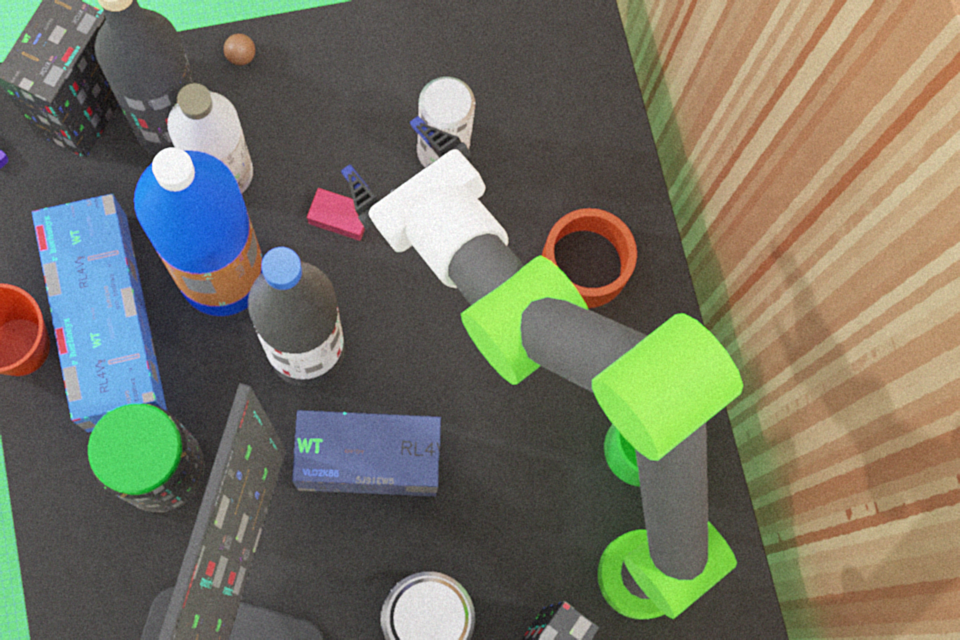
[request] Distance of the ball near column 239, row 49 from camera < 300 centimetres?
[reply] yes
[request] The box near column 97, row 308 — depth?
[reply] about 128 centimetres
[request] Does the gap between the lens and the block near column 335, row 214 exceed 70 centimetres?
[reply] yes
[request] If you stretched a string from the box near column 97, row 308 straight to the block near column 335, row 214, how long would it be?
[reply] about 25 centimetres
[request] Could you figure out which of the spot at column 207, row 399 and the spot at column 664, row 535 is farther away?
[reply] the spot at column 207, row 399
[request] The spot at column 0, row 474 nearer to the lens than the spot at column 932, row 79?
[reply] no
